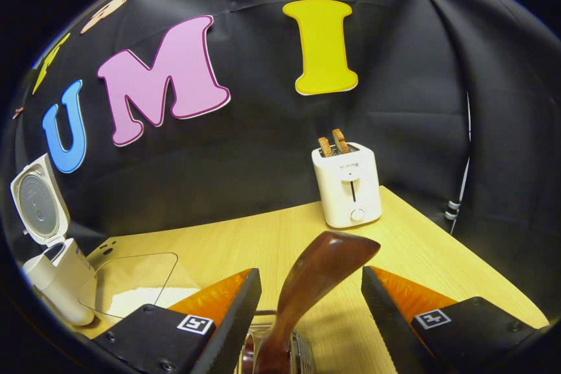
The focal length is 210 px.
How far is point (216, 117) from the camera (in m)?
0.437
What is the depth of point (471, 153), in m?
0.424
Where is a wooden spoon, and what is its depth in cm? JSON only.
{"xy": [319, 280], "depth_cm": 8.4}
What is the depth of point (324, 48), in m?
0.385
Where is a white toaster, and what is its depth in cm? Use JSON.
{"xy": [347, 184], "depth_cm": 38.6}
